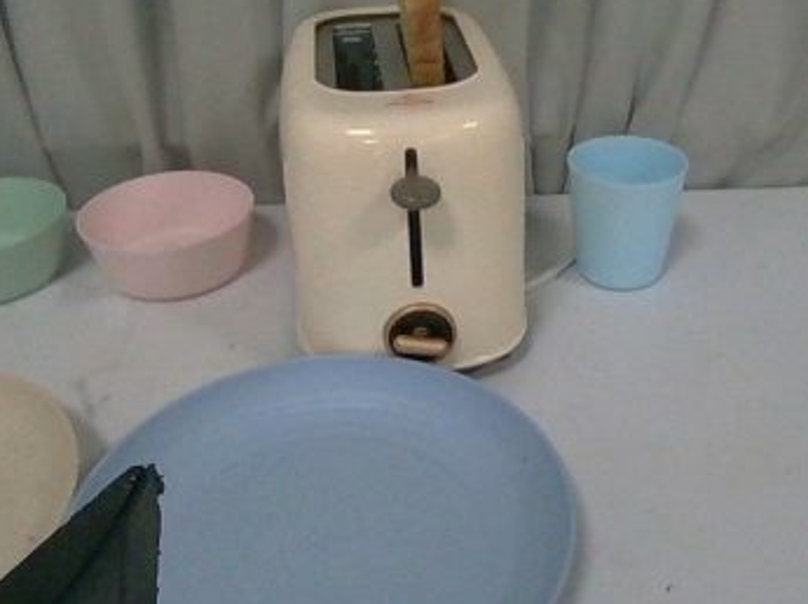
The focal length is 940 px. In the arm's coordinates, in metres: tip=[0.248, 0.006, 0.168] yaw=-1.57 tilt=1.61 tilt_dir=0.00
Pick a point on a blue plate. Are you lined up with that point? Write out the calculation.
Blue plate: pixel (371, 518)
Going straight down, the gripper lands: below the image
Offset right in the image ≈ -0.043 m
Offset up in the image ≈ 0.258 m
Image right, in the arm's axes = (cos(yaw), sin(yaw)) = (cos(-1.57), sin(-1.57)) = (0.001, -1.000)
Image up, in the arm's axes = (-sin(yaw), cos(yaw)) = (1.000, 0.001)
Move = offset right * image right + offset up * image up = -0.043 * (0.001, -1.000) + 0.258 * (1.000, 0.001) = (0.258, 0.043) m
New position = tip + move = (0.248, 0.006) + (0.258, 0.043) = (0.506, 0.049) m
Distance to move = sqrt(0.258^2 + 0.043^2) = 0.262 m
Lined up (within 0.02 m)? 0.262 >= 0.02, so no
